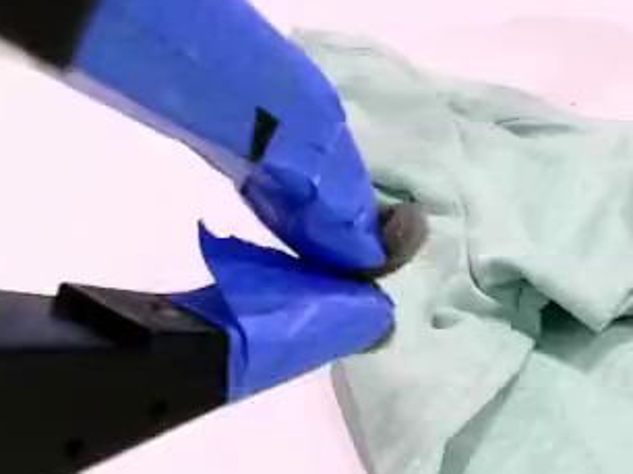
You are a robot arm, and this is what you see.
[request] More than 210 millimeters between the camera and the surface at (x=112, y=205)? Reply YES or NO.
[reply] YES
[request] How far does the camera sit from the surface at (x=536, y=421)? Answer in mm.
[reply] 173
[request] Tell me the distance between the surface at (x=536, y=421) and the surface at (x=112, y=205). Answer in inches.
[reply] 6.9
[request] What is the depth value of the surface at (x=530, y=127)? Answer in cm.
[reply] 30.3
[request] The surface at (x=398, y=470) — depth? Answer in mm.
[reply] 161
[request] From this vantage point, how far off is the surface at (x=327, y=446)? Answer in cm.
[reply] 18.0
